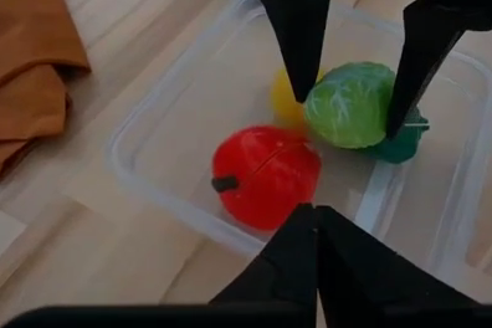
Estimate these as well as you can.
How far back from the lens is the yellow lemon at x=280, y=98 in inches? Round it.
Answer: 10
What is the separation between the fingertips and the red tomato at x=266, y=162 in inches? Round it.
Answer: 4
